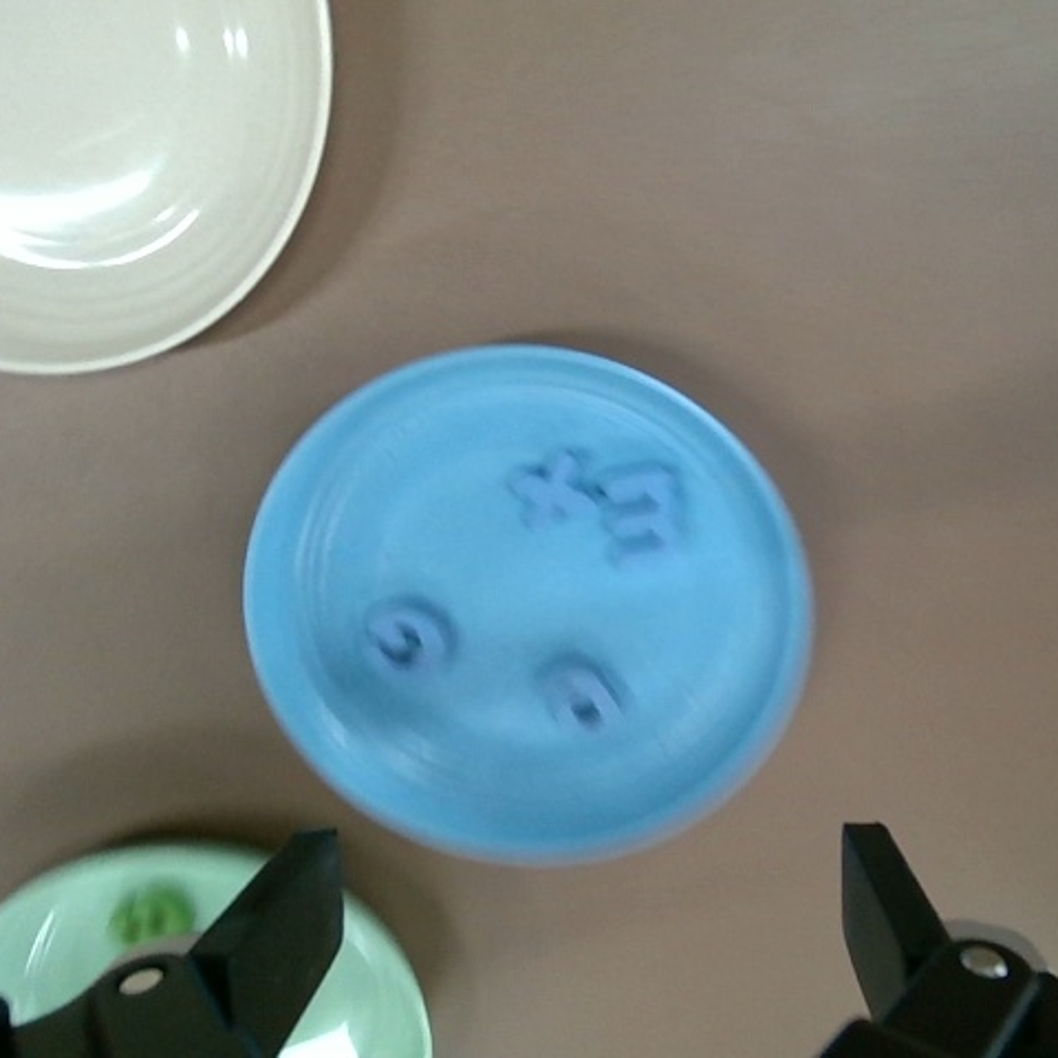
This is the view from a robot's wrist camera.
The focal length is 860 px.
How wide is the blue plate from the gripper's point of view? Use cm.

19.9

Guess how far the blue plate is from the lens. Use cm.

32.3

